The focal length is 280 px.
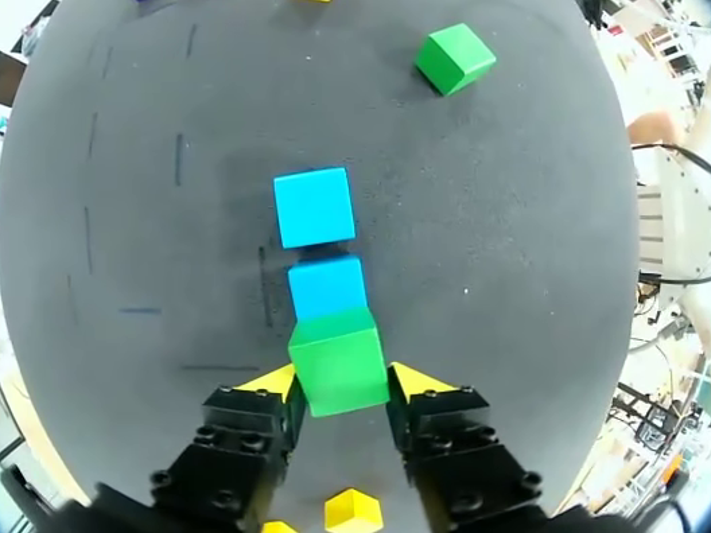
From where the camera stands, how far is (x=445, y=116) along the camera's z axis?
0.466 ft

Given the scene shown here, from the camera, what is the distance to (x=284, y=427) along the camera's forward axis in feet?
0.24

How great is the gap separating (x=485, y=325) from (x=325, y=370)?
11.1 cm

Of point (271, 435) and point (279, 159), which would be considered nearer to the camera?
point (271, 435)

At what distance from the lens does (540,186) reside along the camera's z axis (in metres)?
0.15

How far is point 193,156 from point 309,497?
24.8cm

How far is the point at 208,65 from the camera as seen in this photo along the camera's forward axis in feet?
0.41

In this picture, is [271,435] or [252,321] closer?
[271,435]

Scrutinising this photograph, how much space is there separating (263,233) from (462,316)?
4.73 inches

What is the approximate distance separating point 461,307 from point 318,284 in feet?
0.28

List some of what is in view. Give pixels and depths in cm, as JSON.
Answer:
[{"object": "green cube", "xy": [338, 361], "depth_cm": 9.2}]

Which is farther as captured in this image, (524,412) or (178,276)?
(524,412)

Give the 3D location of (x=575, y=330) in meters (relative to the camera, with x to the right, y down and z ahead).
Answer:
(0.172, 0.051, 0.168)

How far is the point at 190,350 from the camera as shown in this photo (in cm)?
14.2

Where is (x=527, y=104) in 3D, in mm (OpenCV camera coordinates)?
(120, -111, 146)

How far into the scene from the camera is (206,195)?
0.441ft

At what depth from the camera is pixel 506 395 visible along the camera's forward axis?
0.547 ft

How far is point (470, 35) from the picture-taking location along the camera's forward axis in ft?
0.36
